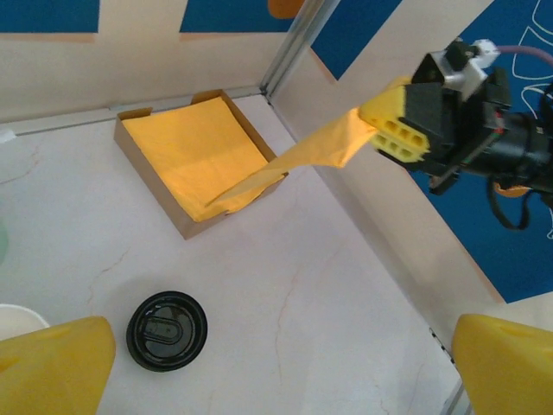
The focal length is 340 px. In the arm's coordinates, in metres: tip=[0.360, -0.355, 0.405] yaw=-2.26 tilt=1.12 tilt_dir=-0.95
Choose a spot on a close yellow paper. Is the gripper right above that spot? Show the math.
Close yellow paper: pixel (331, 146)
Spot straight below the gripper: (121, 413)
Error right in the image ≈ 0.078 m
Error up in the image ≈ 0.163 m
Image right, in the arm's axes = (cos(yaw), sin(yaw)) = (cos(-2.26), sin(-2.26)) = (-0.636, -0.772)
Image up, in the arm's axes = (-sin(yaw), cos(yaw)) = (0.772, -0.636)
Move = error right × image right + error up × image up = 0.078 × (-0.636, -0.772) + 0.163 × (0.772, -0.636) = (0.076, -0.164) m
New position = tip + move = (0.360, -0.355) + (0.076, -0.164) = (0.436, -0.519) m
Length of the move = √(0.076² + (-0.164)²) = 0.181 m
Lined up (within 0.02 m)? 0.181 ≥ 0.02, so no
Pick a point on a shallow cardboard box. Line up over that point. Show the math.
Shallow cardboard box: pixel (188, 228)
Spot straight below the gripper: (121, 413)
Error right in the image ≈ 0.034 m
Error up in the image ≈ 0.230 m
Image right, in the arm's axes = (cos(yaw), sin(yaw)) = (cos(-2.26), sin(-2.26)) = (-0.636, -0.772)
Image up, in the arm's axes = (-sin(yaw), cos(yaw)) = (0.772, -0.636)
Move = error right × image right + error up × image up = 0.034 × (-0.636, -0.772) + 0.230 × (0.772, -0.636) = (0.156, -0.173) m
New position = tip + move = (0.360, -0.355) + (0.156, -0.173) = (0.516, -0.528) m
Length of the move = √(0.156² + (-0.173)²) = 0.233 m
Lined up before the move (within 0.02 m)? 0.233 ≥ 0.02, so no
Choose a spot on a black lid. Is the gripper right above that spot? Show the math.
Black lid: pixel (168, 326)
Spot straight below the gripper: (121, 413)
Error right in the image ≈ 0.029 m
Error up in the image ≈ 0.091 m
Image right, in the arm's axes = (cos(yaw), sin(yaw)) = (cos(-2.26), sin(-2.26)) = (-0.636, -0.772)
Image up, in the arm's axes = (-sin(yaw), cos(yaw)) = (0.772, -0.636)
Move = error right × image right + error up × image up = 0.029 × (-0.636, -0.772) + 0.091 × (0.772, -0.636) = (0.052, -0.080) m
New position = tip + move = (0.360, -0.355) + (0.052, -0.080) = (0.412, -0.435) m
Length of the move = √(0.052² + (-0.080)²) = 0.095 m
Lined up (within 0.02 m)? 0.095 ≥ 0.02, so no
